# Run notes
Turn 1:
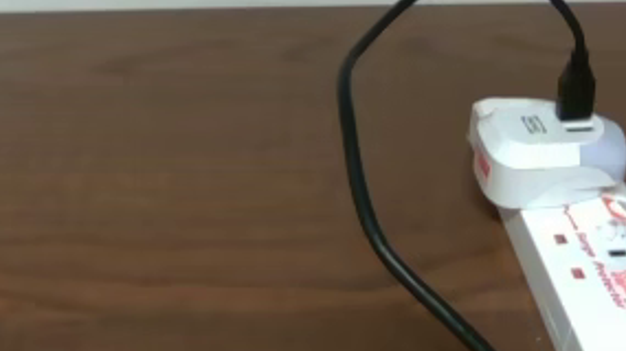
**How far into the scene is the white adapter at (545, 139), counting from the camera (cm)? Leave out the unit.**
33.8

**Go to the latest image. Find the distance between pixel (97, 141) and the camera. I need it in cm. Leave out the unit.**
43.6

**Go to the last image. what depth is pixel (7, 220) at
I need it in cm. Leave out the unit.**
37.6

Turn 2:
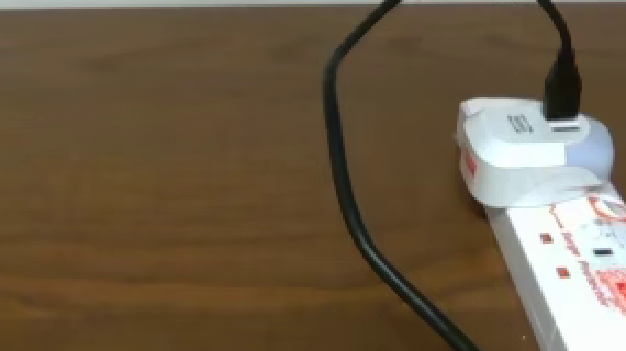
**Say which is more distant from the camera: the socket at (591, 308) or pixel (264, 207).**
pixel (264, 207)

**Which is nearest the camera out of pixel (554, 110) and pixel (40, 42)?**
pixel (554, 110)

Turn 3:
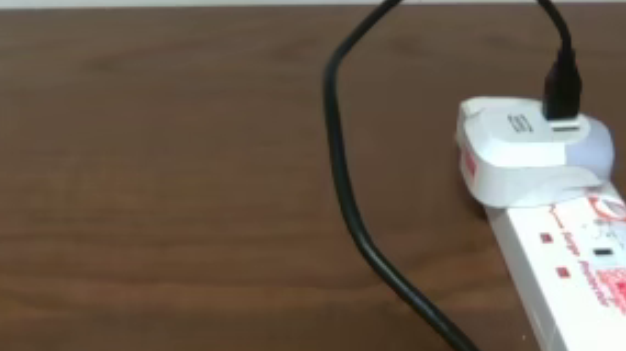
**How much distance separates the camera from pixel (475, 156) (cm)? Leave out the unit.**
34.4

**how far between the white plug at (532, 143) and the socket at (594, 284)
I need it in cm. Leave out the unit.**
7.1

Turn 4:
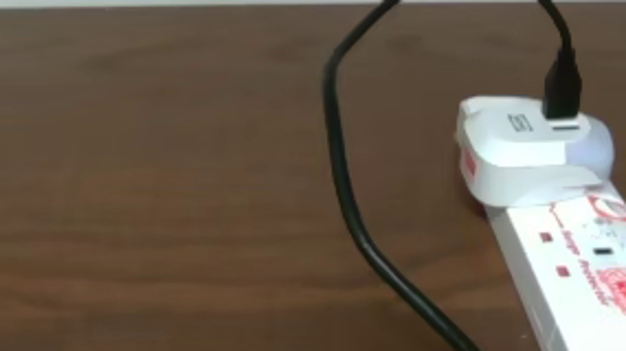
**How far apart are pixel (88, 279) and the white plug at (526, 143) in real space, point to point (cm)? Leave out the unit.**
21.5

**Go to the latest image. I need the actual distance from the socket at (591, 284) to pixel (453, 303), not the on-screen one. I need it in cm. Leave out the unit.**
5.9

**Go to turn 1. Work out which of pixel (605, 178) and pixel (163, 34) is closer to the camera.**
pixel (605, 178)

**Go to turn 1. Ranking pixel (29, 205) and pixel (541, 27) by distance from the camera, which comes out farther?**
pixel (541, 27)

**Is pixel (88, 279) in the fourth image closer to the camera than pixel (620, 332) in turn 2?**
no

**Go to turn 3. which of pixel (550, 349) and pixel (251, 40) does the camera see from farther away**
pixel (251, 40)

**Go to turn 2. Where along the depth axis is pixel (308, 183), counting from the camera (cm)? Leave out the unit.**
40.0

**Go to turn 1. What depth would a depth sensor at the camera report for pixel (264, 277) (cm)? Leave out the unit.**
34.1

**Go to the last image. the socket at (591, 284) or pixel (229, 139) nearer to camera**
socket at (591, 284)

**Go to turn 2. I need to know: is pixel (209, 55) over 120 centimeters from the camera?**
no

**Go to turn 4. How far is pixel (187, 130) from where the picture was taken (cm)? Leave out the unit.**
44.1

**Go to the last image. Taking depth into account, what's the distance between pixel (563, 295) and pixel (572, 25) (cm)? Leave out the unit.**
33.9

